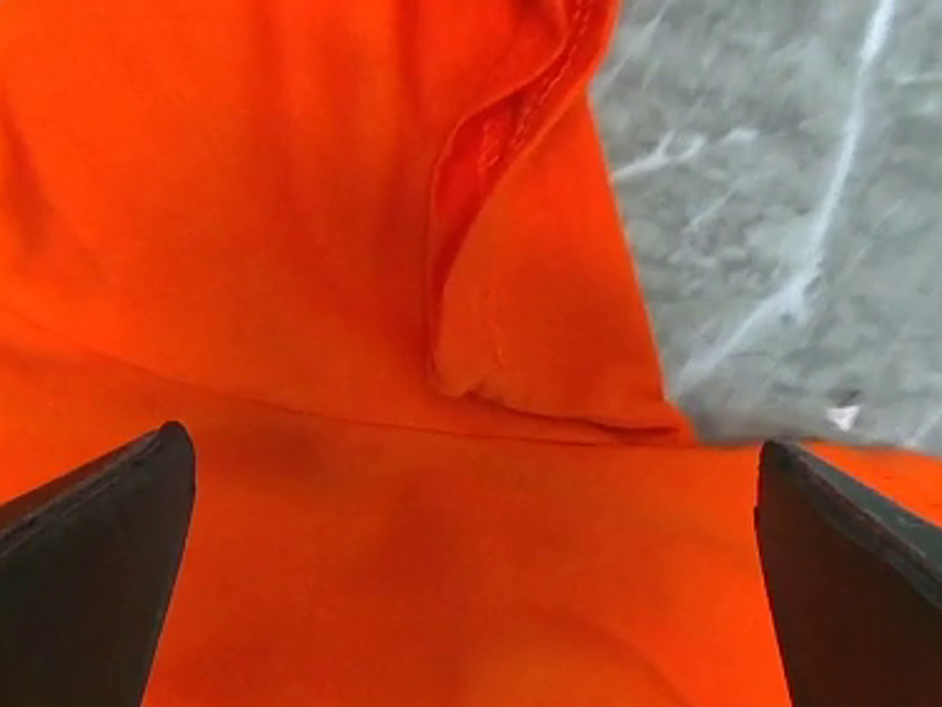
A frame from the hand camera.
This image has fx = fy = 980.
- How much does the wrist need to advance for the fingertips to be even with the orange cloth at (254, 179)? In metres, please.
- 0.081 metres.
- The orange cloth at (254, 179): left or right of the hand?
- Left.
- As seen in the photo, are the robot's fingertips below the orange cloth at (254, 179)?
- Yes.
